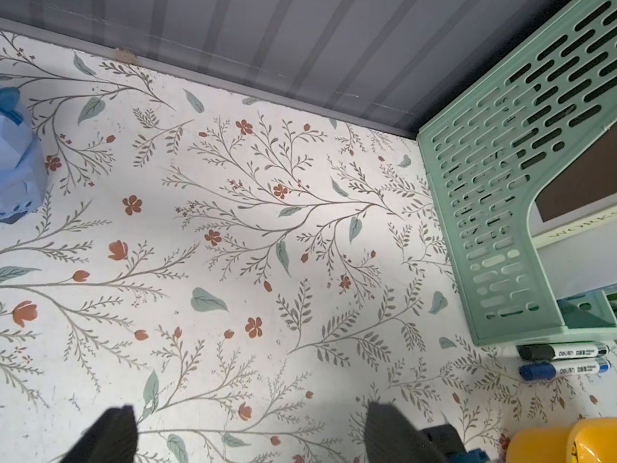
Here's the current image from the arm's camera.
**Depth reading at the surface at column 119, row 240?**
around 263 mm

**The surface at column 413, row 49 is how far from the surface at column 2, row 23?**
around 409 mm

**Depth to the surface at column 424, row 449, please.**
around 81 mm

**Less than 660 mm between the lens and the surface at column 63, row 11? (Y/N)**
Y

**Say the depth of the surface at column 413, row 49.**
around 410 mm

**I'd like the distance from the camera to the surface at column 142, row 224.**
around 277 mm

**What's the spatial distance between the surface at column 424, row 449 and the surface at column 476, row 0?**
around 402 mm

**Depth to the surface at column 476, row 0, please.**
around 369 mm

